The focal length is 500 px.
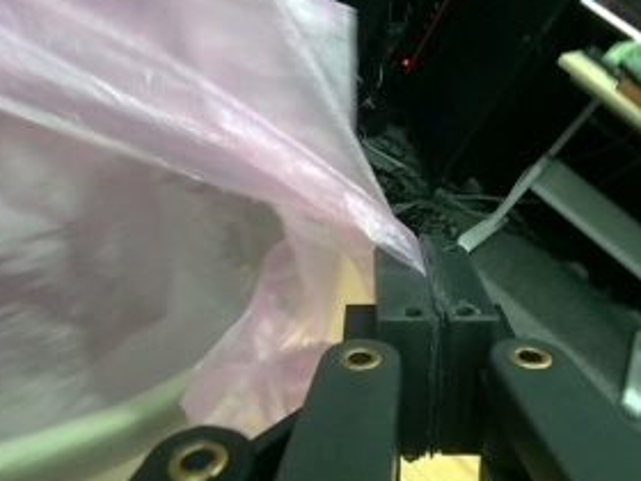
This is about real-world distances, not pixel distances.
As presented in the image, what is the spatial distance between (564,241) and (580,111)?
573 millimetres

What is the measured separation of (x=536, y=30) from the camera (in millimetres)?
1376

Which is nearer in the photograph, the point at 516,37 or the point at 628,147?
the point at 516,37

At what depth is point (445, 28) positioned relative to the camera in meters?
1.84

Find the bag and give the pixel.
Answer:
[101, 195]

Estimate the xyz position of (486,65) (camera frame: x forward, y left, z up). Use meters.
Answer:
(1.572, -0.543, 0.573)

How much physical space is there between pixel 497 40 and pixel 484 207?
699 millimetres

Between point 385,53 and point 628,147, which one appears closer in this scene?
point 628,147

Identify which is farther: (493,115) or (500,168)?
(500,168)

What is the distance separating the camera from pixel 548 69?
1.60 meters

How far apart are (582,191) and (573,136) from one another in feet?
0.68

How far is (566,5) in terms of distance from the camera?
132.3 centimetres

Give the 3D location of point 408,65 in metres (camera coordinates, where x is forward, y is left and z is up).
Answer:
(2.007, -0.364, 0.718)

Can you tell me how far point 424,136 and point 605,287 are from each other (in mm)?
976

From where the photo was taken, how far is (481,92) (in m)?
1.58

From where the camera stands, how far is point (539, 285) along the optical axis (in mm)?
1819

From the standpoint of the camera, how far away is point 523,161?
184.1 centimetres

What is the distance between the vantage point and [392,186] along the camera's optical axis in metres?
1.83
